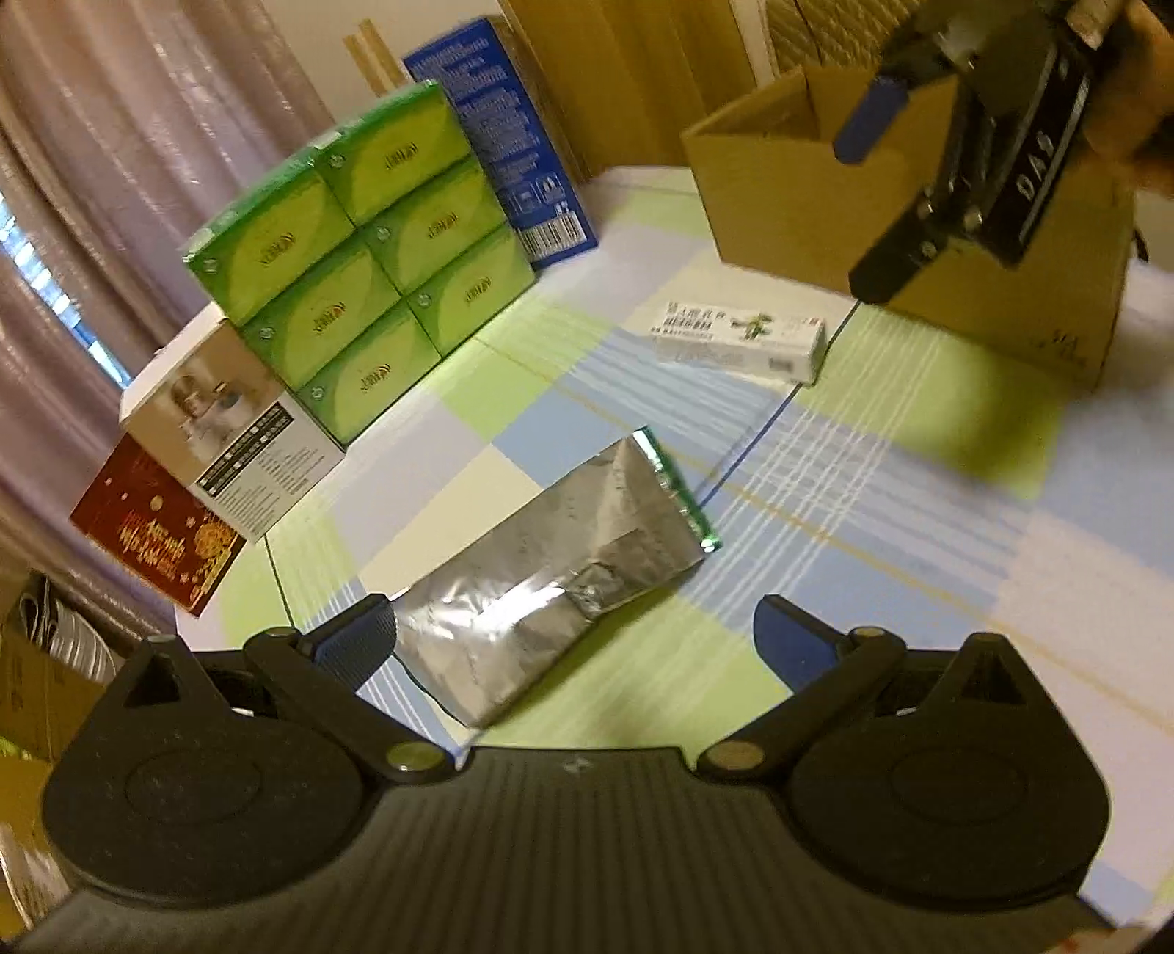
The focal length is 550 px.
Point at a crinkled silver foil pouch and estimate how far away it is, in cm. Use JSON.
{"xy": [558, 580], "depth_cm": 25.4}
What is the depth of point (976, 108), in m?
0.10
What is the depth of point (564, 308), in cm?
49.0
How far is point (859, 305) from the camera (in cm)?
35.2
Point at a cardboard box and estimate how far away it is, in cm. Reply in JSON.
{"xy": [800, 190], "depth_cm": 31.4}
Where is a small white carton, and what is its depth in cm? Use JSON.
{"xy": [742, 340], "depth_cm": 33.6}
